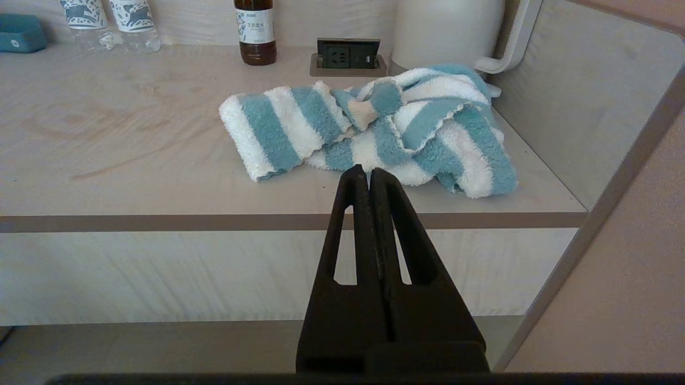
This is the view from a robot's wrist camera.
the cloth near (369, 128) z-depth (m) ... 0.392
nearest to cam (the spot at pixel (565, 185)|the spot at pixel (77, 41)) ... spot at pixel (565, 185)
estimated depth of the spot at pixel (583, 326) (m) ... 0.385
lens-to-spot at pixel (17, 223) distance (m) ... 0.327
